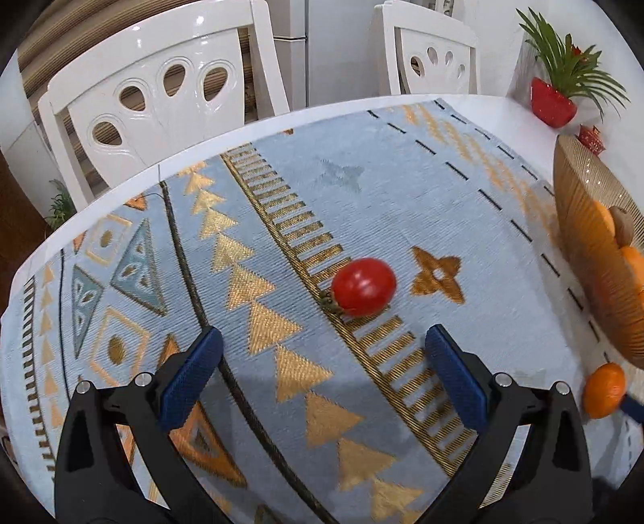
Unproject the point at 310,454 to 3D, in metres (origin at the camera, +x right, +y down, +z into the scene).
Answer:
(-0.005, 0.087, 0.085)

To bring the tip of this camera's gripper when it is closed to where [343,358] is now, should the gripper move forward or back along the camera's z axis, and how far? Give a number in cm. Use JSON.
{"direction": "back", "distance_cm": 1.9}

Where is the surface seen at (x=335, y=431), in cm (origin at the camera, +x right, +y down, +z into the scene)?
(0.6, 7.7, 9.2)

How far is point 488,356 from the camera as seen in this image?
10.8 centimetres

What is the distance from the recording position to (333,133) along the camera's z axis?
21.5 centimetres

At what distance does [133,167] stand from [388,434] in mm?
406

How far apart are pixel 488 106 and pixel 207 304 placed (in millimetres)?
557

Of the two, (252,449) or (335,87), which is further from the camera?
(335,87)

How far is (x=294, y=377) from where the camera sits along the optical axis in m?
0.11

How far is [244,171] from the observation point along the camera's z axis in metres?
0.18

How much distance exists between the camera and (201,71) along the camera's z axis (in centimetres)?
24.4

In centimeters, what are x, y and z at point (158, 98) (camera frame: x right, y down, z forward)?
(-22.4, -22.0, 23.3)

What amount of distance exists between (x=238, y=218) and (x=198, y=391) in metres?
0.11

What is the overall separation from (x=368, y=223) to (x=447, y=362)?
0.320ft

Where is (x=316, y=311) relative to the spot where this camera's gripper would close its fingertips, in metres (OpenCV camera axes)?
(-0.003, -0.008, -0.007)

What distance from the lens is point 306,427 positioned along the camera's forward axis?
93 millimetres

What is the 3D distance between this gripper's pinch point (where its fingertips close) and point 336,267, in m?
0.03

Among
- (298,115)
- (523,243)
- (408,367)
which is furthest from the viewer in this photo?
(298,115)

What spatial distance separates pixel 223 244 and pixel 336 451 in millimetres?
130

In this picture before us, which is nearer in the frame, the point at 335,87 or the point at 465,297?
the point at 465,297

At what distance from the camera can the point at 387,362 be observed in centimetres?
11.0

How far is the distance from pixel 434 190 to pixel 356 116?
130 millimetres

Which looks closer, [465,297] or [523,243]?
[465,297]

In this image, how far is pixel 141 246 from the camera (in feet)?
0.47

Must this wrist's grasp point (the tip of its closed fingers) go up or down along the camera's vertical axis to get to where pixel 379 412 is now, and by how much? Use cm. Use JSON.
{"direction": "down", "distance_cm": 3.6}

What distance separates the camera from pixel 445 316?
122 millimetres

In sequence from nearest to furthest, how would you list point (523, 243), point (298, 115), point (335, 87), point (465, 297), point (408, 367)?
1. point (408, 367)
2. point (465, 297)
3. point (523, 243)
4. point (298, 115)
5. point (335, 87)
